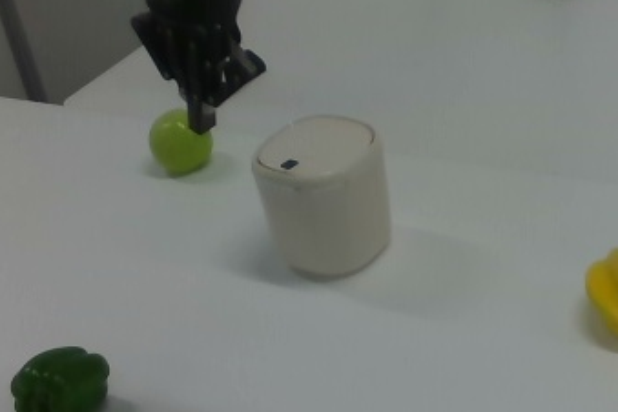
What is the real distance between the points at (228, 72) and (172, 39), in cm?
5.4
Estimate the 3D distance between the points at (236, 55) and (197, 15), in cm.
4.8
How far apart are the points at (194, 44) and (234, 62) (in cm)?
3.4
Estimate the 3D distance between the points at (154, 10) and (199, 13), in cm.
3.8
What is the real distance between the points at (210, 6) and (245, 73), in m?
0.061
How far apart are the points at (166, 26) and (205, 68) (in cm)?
4.4
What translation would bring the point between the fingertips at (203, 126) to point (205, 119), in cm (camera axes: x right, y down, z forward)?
0.5, -0.5, -2.0
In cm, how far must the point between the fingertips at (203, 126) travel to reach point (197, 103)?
4.0
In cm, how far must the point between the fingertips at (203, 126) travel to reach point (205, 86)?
5.9
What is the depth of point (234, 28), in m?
0.870
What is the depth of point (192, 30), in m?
0.877
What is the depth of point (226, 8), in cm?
85.1
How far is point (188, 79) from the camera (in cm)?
91.8
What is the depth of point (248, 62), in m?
0.877
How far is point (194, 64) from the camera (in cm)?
89.0
